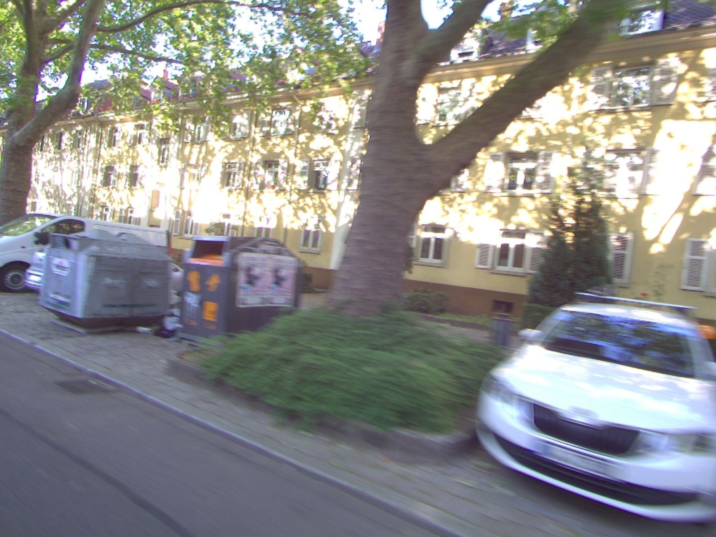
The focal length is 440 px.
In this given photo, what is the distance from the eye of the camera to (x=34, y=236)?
35.9 feet

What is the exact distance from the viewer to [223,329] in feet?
22.2

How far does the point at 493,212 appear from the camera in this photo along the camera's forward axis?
17.3 meters

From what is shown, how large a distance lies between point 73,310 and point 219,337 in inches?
96.2

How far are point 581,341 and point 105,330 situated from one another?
23.9ft

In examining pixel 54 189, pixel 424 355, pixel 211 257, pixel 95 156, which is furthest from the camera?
pixel 54 189

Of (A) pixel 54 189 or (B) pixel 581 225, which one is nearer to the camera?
(B) pixel 581 225

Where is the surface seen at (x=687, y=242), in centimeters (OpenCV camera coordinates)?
(1051, -79, 1347)

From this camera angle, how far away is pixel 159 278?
8.10 meters

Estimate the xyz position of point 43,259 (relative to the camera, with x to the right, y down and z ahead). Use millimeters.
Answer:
(-6384, -174, 9453)

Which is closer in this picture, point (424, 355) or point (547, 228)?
point (424, 355)

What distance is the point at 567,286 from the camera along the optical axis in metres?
12.3

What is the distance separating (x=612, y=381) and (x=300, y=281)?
221 inches

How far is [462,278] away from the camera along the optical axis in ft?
58.3

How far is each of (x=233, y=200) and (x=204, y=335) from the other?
2041cm

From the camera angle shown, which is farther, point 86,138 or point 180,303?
point 86,138

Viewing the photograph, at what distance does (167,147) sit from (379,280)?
1140 inches

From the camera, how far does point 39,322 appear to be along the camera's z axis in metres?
7.98

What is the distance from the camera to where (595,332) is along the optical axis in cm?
492

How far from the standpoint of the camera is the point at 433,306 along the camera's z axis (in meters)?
15.7

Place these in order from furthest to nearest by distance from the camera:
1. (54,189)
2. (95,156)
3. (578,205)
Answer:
(54,189), (95,156), (578,205)

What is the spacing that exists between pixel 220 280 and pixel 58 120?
10.3 meters

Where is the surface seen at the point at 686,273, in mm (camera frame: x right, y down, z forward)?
(10480, 150, 13415)
